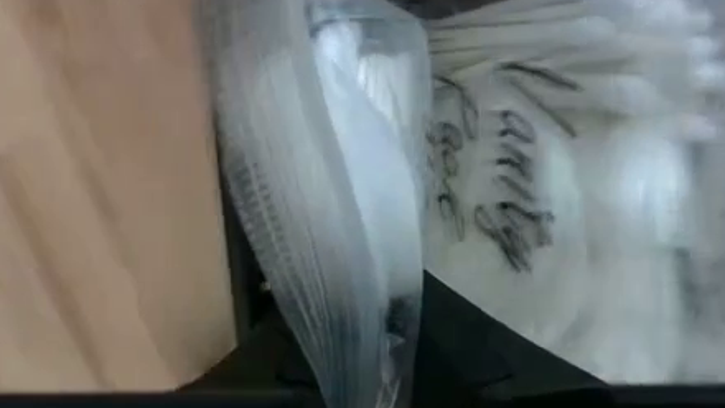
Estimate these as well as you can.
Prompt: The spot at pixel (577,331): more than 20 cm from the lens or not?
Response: no

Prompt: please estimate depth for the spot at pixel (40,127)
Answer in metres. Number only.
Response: 0.200

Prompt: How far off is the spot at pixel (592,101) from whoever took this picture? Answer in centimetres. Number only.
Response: 12.6

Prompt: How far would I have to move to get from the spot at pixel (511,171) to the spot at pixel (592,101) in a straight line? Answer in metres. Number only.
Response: 0.024

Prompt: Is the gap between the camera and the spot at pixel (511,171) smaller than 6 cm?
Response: no

